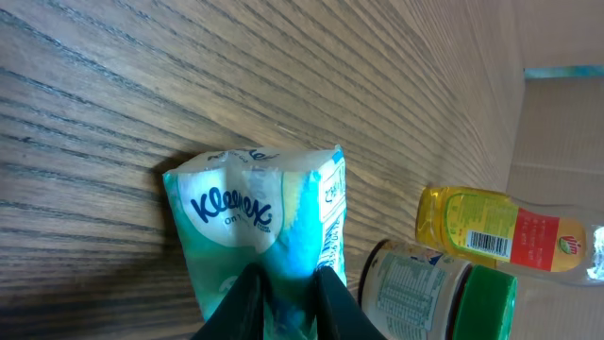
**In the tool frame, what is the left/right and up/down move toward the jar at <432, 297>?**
8.1 centimetres right; 7.8 centimetres down

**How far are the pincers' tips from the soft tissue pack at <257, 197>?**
3.2 centimetres

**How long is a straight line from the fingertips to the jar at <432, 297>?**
13.0 centimetres

